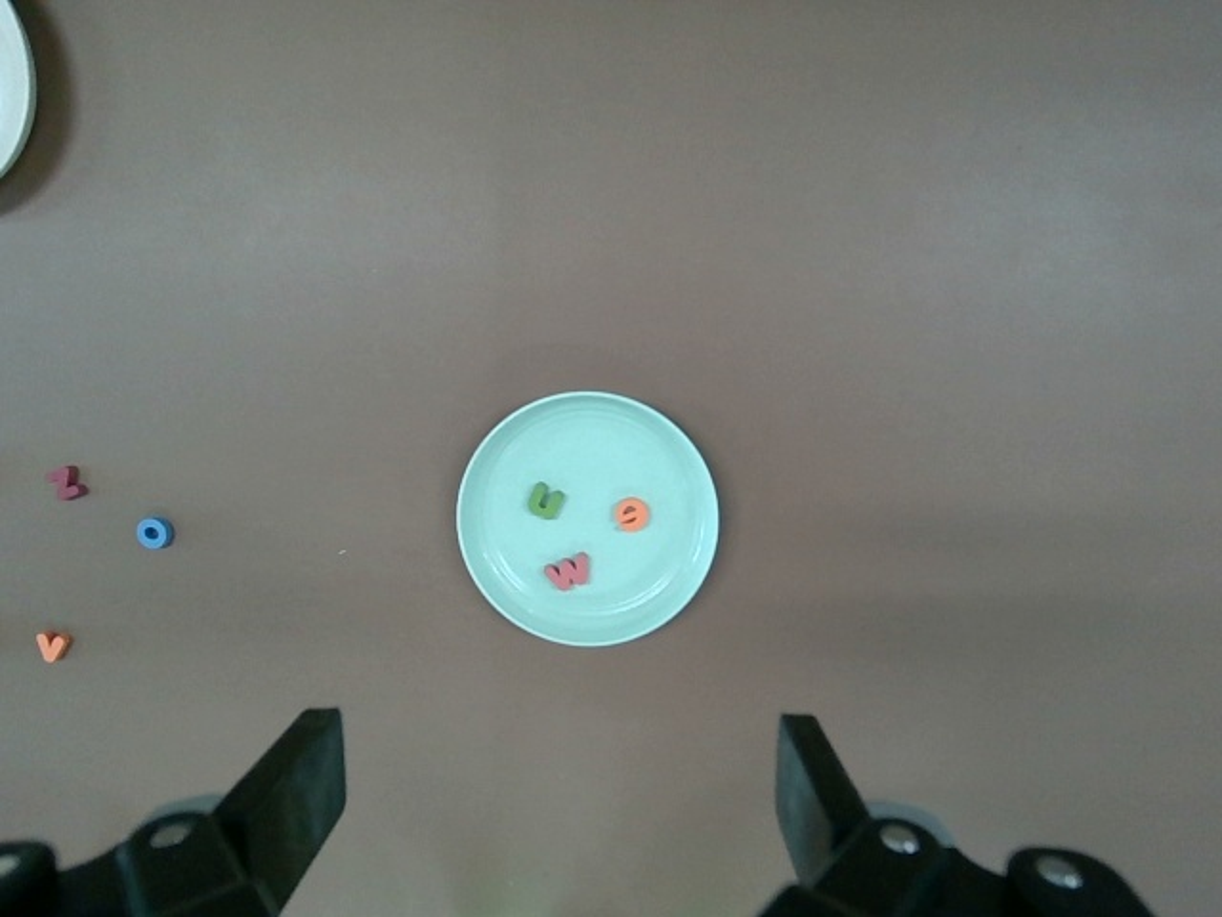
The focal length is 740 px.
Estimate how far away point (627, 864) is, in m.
0.63
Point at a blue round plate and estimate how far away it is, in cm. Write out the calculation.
Location: (596, 447)
Edges: (457, 518), (716, 518)
Size in pixels = 716 - 457 = 259 px
True size ≈ 19.8 cm
Depth = focal length * true size / size in pixels = 740 * 19.8 / 259 = 56.6 cm
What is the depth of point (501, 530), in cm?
58.0
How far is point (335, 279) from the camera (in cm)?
55.8
